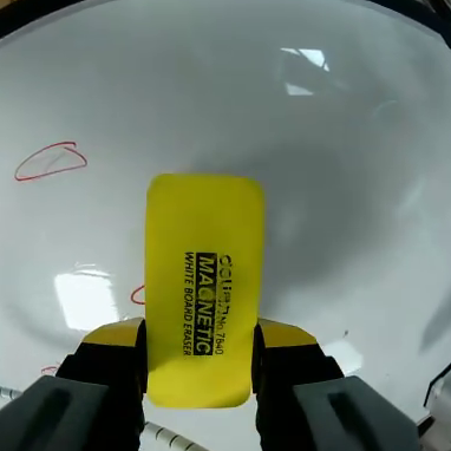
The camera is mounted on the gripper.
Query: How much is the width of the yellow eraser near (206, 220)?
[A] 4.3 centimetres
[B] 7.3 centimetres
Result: [A] 4.3 centimetres
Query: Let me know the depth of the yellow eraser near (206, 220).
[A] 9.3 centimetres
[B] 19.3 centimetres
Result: [A] 9.3 centimetres
